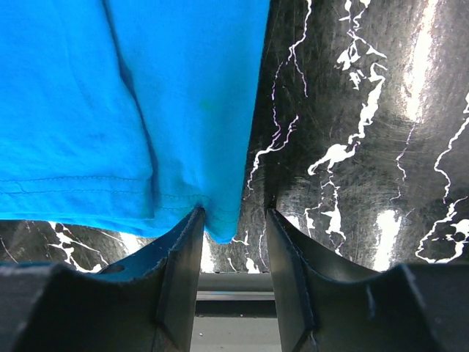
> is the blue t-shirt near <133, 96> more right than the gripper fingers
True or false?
false
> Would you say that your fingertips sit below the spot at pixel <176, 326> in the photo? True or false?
false
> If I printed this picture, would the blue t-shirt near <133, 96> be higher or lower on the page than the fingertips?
higher
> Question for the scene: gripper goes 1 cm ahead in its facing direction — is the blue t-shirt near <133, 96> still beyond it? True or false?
true
